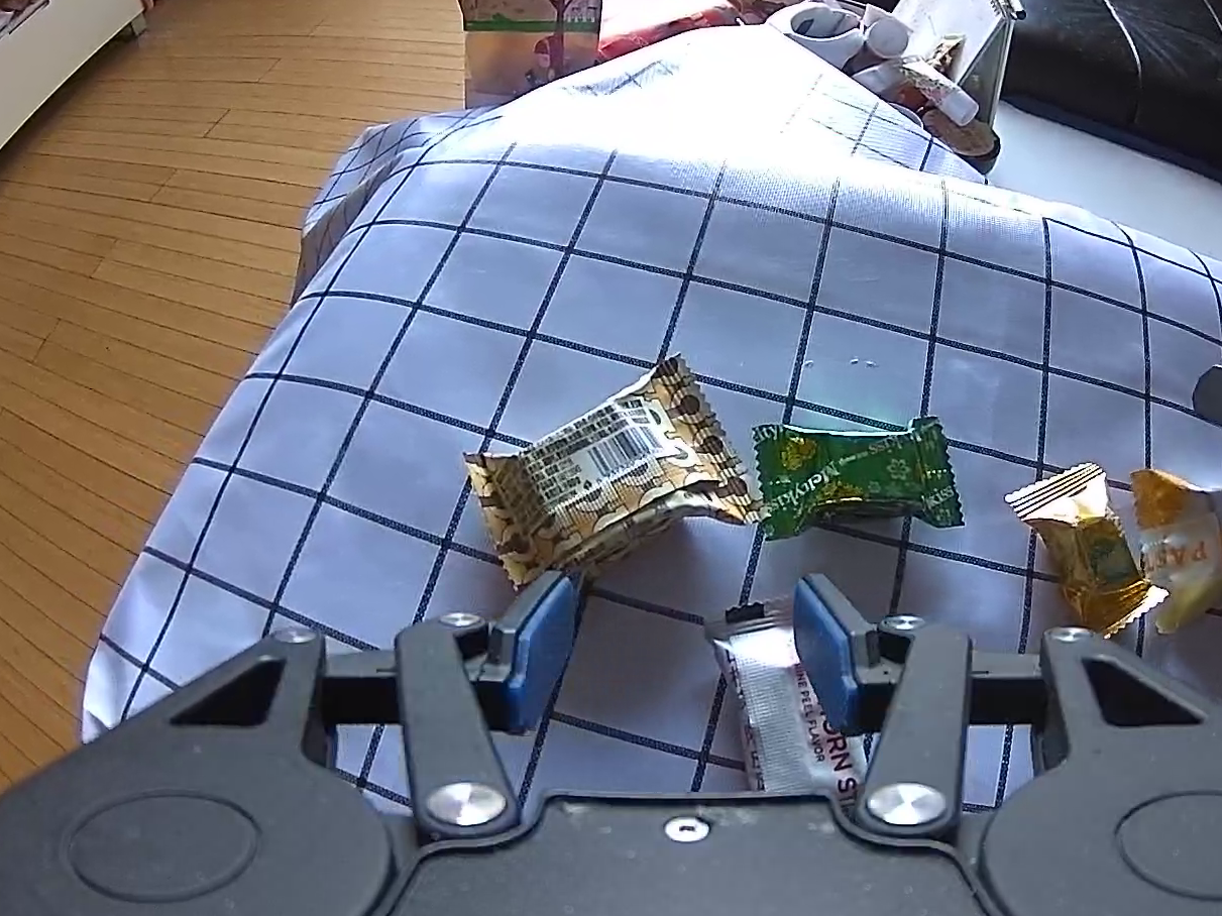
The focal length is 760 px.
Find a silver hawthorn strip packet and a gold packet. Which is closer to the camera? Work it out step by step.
Silver hawthorn strip packet: pixel (791, 747), depth ≈ 16.9 cm
Gold packet: pixel (651, 459), depth ≈ 19.5 cm
Comparison: 16.9 < 19.5
Answer: silver hawthorn strip packet
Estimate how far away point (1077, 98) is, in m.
0.860
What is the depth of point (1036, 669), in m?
0.088
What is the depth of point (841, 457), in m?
0.202
